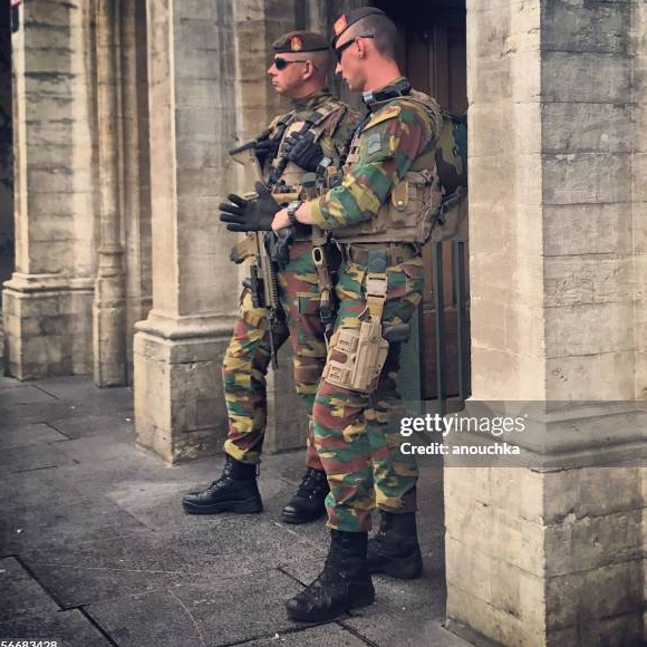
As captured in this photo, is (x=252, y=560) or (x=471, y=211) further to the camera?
(x=252, y=560)

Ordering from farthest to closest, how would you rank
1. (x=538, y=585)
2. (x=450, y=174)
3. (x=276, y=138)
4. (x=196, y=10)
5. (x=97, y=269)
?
(x=97, y=269)
(x=196, y=10)
(x=276, y=138)
(x=450, y=174)
(x=538, y=585)

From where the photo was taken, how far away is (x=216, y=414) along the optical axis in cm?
689

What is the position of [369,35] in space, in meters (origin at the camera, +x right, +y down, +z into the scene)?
(0.18, -1.15, 4.53)

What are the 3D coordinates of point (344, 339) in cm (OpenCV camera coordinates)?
(8, 6, 433)

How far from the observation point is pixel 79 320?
397 inches

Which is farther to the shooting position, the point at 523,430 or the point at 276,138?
the point at 276,138

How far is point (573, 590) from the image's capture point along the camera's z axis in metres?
3.72

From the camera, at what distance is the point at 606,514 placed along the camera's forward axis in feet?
12.5

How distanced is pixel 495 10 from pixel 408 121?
2.02ft

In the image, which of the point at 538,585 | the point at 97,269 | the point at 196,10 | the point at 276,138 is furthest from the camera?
the point at 97,269

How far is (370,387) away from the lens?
4.35 m

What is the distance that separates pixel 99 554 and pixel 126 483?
4.22ft

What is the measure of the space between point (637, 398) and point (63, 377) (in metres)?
6.99

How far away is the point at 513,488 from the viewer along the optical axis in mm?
3789

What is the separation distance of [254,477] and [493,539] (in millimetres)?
2059

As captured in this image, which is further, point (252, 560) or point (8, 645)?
point (252, 560)

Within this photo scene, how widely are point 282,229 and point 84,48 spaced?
5864 millimetres

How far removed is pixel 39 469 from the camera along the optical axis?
266 inches

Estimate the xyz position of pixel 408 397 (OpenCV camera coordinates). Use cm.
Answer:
(55, 47, 729)

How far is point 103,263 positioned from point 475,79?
6.25m

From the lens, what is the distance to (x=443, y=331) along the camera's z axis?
7.01 m

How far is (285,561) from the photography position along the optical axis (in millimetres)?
4921
